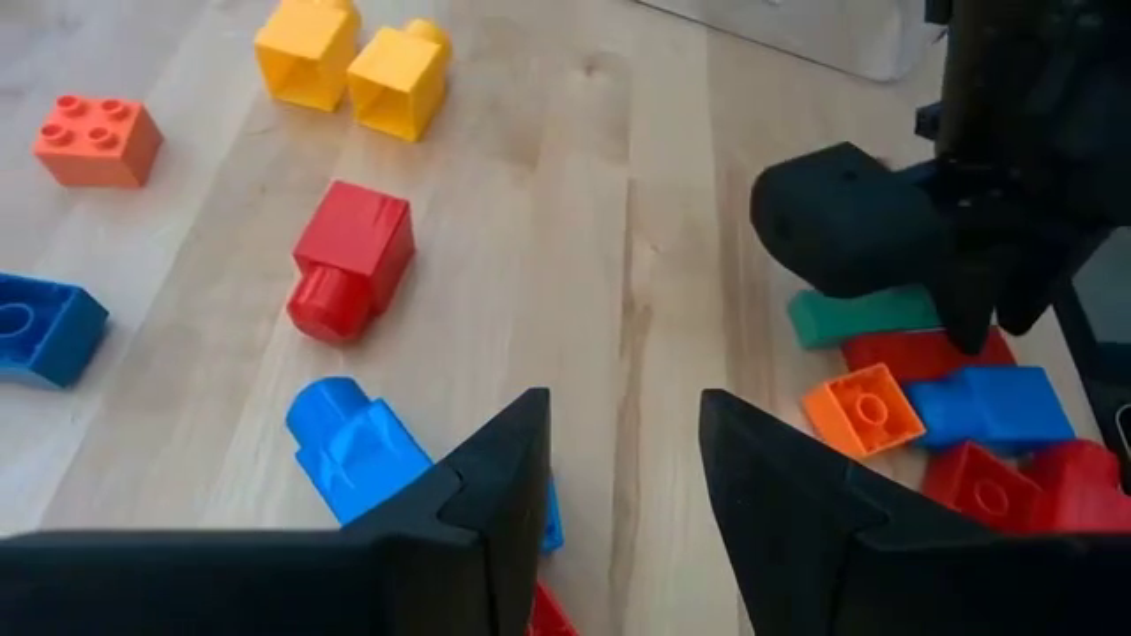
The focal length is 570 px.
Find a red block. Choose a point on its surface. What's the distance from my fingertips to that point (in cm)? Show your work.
Where the fingertips would meet: pixel (623, 423), depth ≈ 11.0 cm
Red block: pixel (356, 248), depth ≈ 21.3 cm
Ahead = object depth − fingertip depth = 21.3 − 11.0 = 10.3 cm
Right of the fingertips ≈ -9.0 cm
Down from the fingertips ≈ -4.7 cm
Distance = √(ahead² + right² + down²) = √(10.3² + (-9.0)² + (-4.7)²) = 14.5 cm
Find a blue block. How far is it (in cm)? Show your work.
Location: (53, 318)
Edge pixels: (39, 386), (56, 283)
Size in pixels = √((56 − 39)² + (386 − 283)²) = 104 px
True size ≈ 3.5 cm
Distance from the camera = focal length × true size ÷ size in pixels = 570 × 3.5 ÷ 104 = 19.2 cm
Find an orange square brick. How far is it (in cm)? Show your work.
Location: (99, 140)
Edge pixels: (94, 186), (101, 100)
Size in pixels = √((101 − 94)² + (186 − 100)²) = 86 px
True size ≈ 3.5 cm
Distance from the camera = focal length × true size ÷ size in pixels = 570 × 3.5 ÷ 86 = 23.2 cm
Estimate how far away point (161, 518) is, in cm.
18.8
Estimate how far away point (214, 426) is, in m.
0.20
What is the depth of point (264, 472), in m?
0.20
